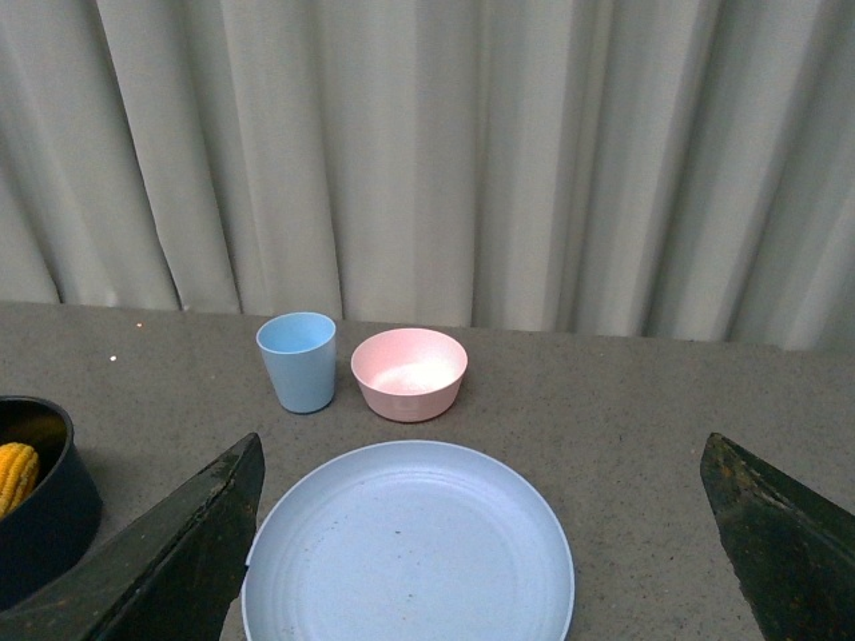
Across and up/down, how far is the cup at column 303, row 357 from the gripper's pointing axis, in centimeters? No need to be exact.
Left: 13 centimeters and down: 21 centimeters
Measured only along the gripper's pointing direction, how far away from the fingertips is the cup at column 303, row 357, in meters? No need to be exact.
0.35 meters
